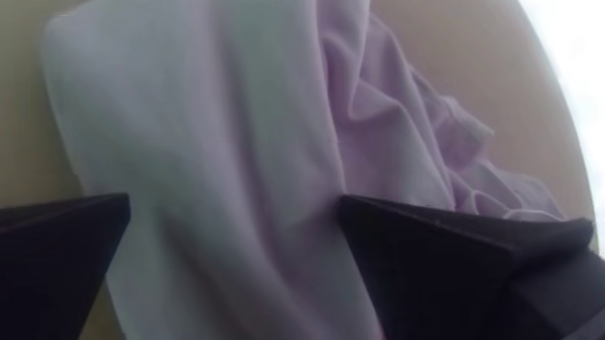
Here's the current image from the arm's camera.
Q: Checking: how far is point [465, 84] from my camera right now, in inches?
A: approximately 8.5 in
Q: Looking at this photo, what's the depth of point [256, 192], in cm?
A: approximately 10.8 cm
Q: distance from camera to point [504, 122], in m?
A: approximately 0.222 m
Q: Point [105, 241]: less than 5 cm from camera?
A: nope
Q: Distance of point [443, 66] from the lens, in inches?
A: approximately 8.3 in
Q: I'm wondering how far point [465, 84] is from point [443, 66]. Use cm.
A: approximately 2.2 cm
